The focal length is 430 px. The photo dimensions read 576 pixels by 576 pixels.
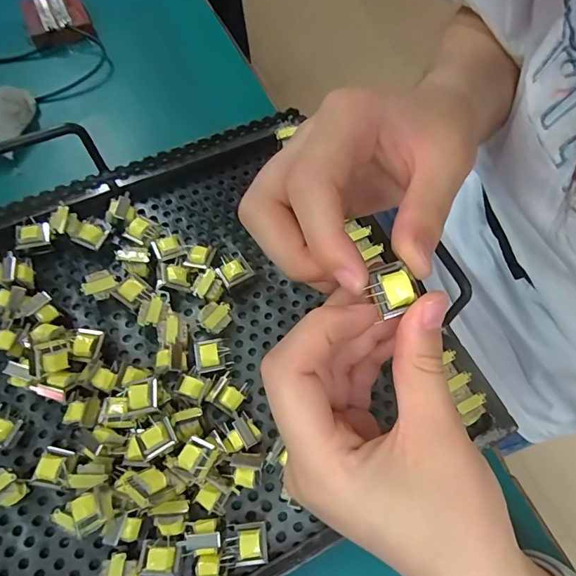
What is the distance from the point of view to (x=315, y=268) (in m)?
0.172

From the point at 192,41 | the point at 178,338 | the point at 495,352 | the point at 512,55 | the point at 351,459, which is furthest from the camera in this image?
the point at 192,41

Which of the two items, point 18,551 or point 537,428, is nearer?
point 18,551

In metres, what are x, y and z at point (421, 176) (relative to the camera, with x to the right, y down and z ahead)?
(0.055, -0.043, 0.175)

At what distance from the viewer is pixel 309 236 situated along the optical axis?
15.9 cm

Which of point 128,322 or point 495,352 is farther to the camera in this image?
point 495,352

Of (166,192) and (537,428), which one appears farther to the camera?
(537,428)

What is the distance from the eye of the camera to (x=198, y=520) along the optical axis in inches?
8.43

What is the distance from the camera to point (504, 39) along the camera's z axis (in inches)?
12.05

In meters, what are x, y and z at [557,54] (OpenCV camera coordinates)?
(0.153, -0.130, 0.246)

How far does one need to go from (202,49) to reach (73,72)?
33.2cm

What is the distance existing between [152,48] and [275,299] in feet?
1.691

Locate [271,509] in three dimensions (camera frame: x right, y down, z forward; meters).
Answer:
(-0.009, 0.124, 0.226)

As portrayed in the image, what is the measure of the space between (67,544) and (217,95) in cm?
70.8

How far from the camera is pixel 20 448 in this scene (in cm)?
24.7

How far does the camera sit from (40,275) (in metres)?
0.300

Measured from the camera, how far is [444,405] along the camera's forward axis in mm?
146

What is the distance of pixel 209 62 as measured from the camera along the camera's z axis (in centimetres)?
72.6

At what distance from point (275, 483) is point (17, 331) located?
0.572 feet

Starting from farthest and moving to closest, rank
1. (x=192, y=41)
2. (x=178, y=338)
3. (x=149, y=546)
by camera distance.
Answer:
(x=192, y=41) > (x=178, y=338) > (x=149, y=546)

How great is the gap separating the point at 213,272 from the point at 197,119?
1.900 feet

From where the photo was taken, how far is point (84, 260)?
0.306 meters

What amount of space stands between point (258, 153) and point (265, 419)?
0.201 m
